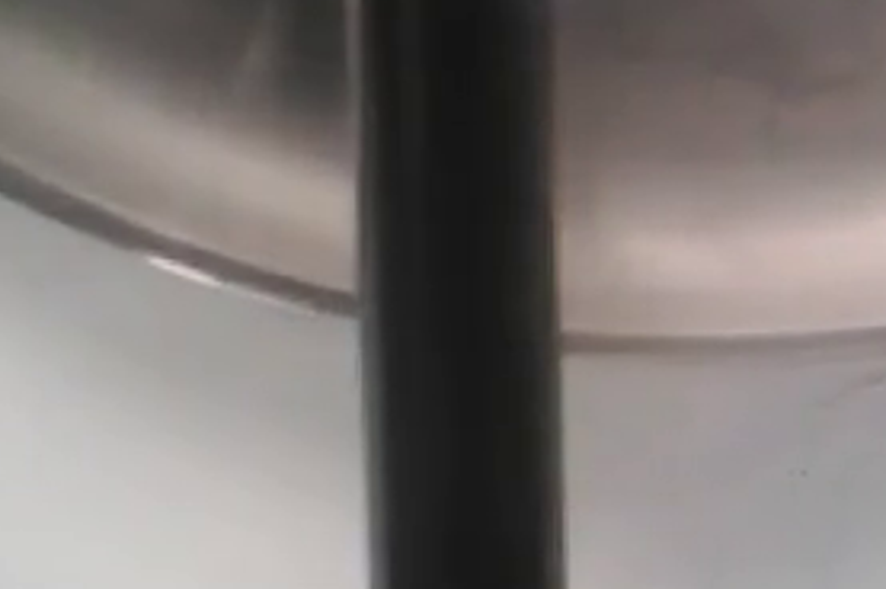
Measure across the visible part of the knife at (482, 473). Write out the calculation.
True size ~ 1.4 cm
Endpoints: (368, 478), (560, 471)
Size in pixels = sqrt((560 - 368)**2 + (478 - 471)**2) = 192 px
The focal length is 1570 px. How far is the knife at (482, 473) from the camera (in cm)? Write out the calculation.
Depth = focal length * true size / size in pixels = 1570 * 1.4 / 192 = 11.4 cm
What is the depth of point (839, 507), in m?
0.176
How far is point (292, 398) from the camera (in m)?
0.169
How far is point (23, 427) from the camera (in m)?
0.169
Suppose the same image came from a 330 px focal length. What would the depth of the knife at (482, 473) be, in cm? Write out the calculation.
Depth = focal length * true size / size in pixels = 330 * 1.4 / 192 = 2.4 cm
